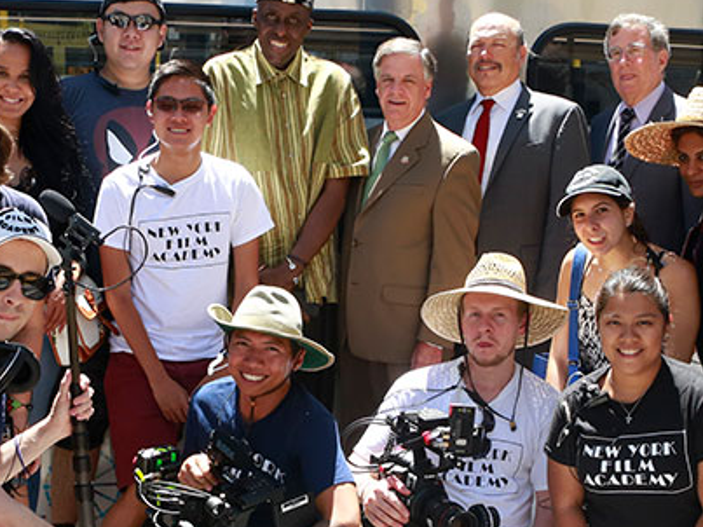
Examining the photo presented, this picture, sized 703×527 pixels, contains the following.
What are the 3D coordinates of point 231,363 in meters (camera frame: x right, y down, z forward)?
(-0.32, 0.27, 3.42)

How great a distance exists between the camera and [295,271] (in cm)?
412

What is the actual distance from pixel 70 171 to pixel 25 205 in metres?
0.78

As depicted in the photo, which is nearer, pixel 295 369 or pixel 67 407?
pixel 67 407

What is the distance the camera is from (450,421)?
138 inches

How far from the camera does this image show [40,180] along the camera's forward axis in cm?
391

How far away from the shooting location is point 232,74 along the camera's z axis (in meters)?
4.10

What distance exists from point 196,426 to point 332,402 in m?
1.07

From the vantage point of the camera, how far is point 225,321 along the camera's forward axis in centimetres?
342

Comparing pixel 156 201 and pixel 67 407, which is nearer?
pixel 67 407

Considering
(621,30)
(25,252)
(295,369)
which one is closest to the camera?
(25,252)

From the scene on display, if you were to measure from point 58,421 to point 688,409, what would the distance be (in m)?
1.65

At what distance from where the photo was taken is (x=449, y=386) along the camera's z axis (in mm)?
3755

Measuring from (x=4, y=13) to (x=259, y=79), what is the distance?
0.84m

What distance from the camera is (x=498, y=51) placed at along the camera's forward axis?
4.15 meters

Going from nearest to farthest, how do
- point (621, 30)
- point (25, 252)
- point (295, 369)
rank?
1. point (25, 252)
2. point (295, 369)
3. point (621, 30)

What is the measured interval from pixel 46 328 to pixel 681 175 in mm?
2198

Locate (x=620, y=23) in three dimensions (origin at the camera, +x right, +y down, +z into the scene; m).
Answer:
(0.86, -0.76, 4.22)

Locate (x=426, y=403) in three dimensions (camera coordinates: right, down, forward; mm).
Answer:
(219, 412, 3742)

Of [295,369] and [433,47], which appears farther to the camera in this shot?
[433,47]

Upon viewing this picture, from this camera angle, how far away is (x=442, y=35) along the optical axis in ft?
14.6

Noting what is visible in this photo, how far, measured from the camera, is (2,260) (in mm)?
2629
